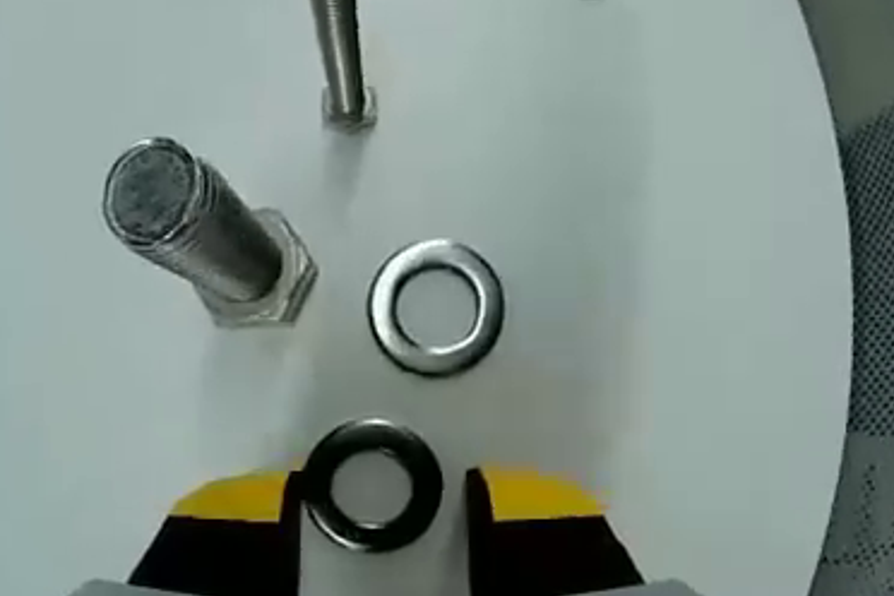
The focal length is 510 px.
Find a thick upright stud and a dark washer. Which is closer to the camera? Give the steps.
Thick upright stud: pixel (203, 231), depth: about 7.9 cm
Dark washer: pixel (373, 484), depth: about 12.6 cm
Compare the depths: 7.9 < 12.6
Closer to the camera: thick upright stud
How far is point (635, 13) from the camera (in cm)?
16.0
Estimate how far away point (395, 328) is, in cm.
13.5
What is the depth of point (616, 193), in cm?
14.3
